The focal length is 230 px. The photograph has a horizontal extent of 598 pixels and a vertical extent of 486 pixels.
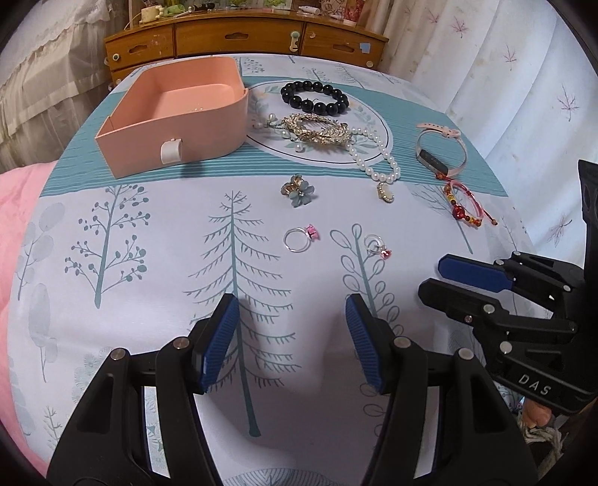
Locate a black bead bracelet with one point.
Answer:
(314, 97)

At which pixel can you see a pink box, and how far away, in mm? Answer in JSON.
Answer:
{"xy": [179, 123], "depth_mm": 145}

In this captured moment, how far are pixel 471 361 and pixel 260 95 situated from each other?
0.32m

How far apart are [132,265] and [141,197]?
0.198 ft

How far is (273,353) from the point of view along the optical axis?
0.12m

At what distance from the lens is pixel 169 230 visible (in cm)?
14.5

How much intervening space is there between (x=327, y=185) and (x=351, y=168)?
37mm

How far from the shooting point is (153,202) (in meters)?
0.15

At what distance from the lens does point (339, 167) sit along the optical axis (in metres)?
0.20

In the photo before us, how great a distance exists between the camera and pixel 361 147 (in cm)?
22.7

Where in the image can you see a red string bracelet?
(464,203)

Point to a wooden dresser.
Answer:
(243, 37)

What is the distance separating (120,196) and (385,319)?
22.5cm

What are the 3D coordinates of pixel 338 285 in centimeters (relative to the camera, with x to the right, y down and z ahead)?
(2.9, 3.2, 14.4)

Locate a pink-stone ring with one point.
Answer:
(301, 237)

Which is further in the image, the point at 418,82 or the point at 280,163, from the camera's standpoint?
the point at 418,82

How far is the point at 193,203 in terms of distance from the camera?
159 mm

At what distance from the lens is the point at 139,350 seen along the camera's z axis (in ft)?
0.33

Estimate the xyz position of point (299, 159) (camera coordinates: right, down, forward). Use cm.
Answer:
(0.6, -6.8, 19.9)

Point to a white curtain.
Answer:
[504, 75]

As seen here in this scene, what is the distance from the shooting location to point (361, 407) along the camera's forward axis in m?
0.10

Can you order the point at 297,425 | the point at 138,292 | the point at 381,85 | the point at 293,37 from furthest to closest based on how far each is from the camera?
the point at 293,37 > the point at 381,85 > the point at 138,292 > the point at 297,425

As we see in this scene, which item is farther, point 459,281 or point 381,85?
point 381,85
